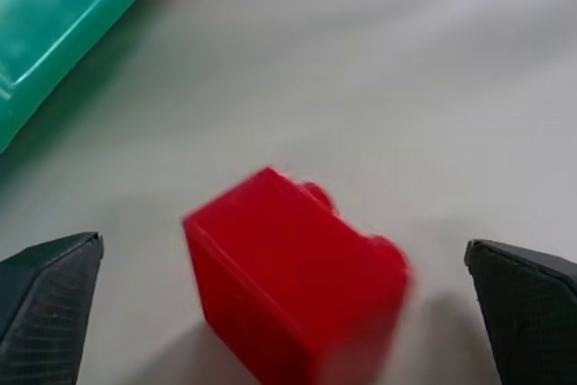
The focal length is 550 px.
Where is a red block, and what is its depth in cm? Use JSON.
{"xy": [301, 294], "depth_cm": 8.1}
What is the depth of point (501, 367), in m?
0.092
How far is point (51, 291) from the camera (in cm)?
7.7
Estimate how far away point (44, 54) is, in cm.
13.1
